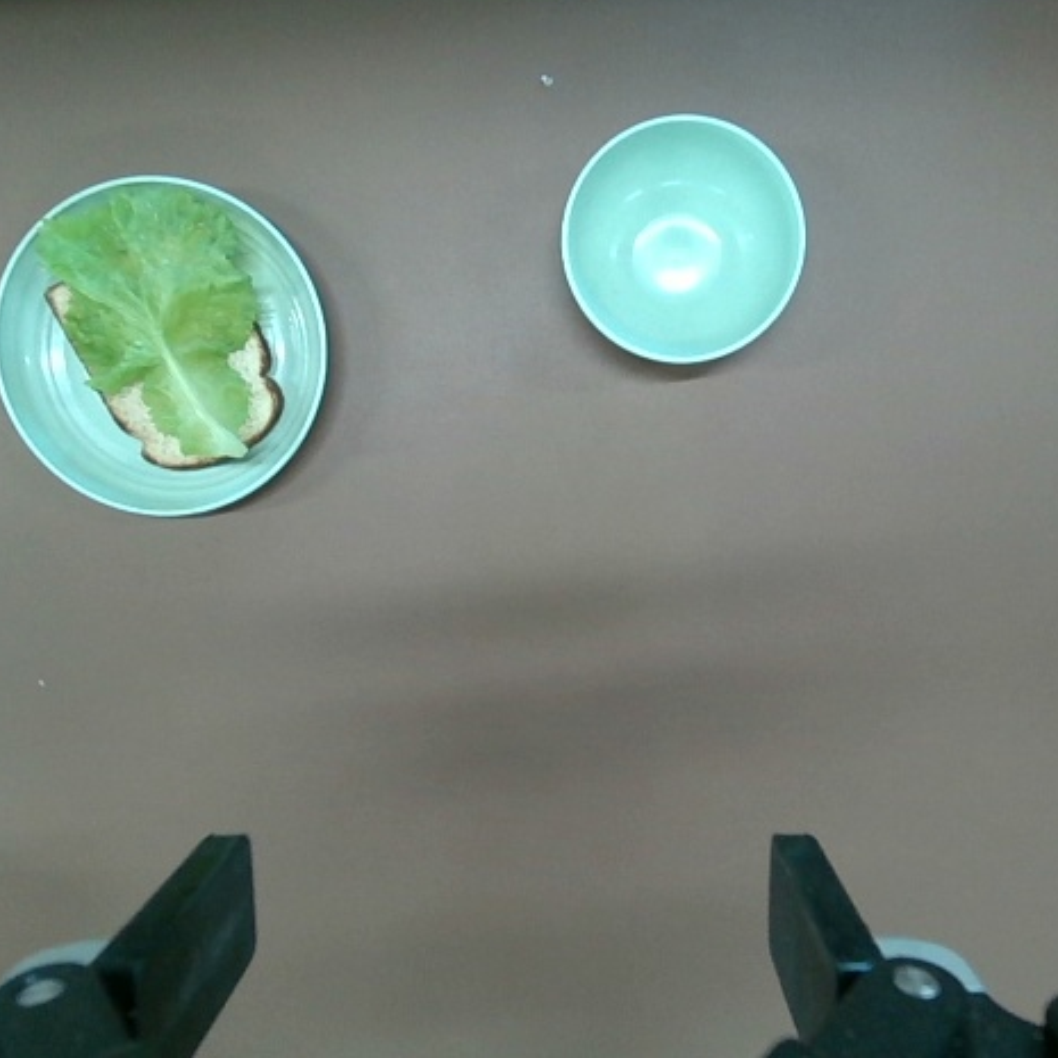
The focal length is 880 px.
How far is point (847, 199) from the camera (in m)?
0.539
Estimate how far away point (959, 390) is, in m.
0.551
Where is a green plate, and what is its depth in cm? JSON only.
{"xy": [64, 422], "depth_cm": 53.5}
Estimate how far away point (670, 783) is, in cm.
57.7
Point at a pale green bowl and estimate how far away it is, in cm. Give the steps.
Pixel: (685, 215)
Opposite edges: (596, 325), (770, 152)
Span in pixels = sqrt((770 - 596)^2 + (325 - 152)^2) = 245 px
Actual span: about 13.4 cm
Depth = focal length * actual span / span in pixels = 880 * 13.4 / 245 = 48.1 cm
